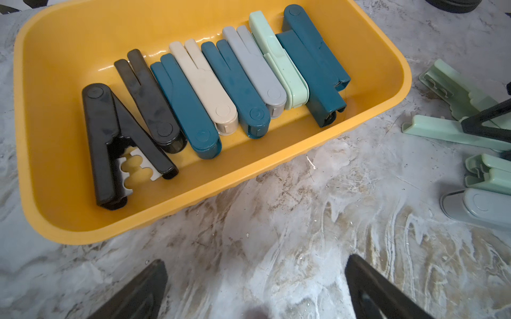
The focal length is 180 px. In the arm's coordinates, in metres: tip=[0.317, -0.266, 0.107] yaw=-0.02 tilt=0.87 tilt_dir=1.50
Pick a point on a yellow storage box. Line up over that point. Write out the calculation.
Yellow storage box: pixel (387, 91)
Going straight down, the gripper lands at: (247, 257)
Offset right in the picture: about 0.147 m
Offset up in the picture: about 0.152 m
Picture right, in the arm's axes = (cos(yaw), sin(yaw)) = (cos(-0.02), sin(-0.02)) = (1.000, -0.020)
Picture up, in the arm's axes = (-sin(yaw), cos(yaw)) = (0.020, 1.000)
Move = offset right * picture right + offset up * picture up = 0.147 * (1.000, -0.020) + 0.152 * (0.020, 1.000) = (0.150, 0.149) m
Goal = tip + move = (0.317, -0.266) + (0.150, 0.149) = (0.467, -0.117) m
Length of the move = sqrt(0.150^2 + 0.149^2) = 0.211 m
Already lined up (within 0.02 m)? 0.211 >= 0.02, so no
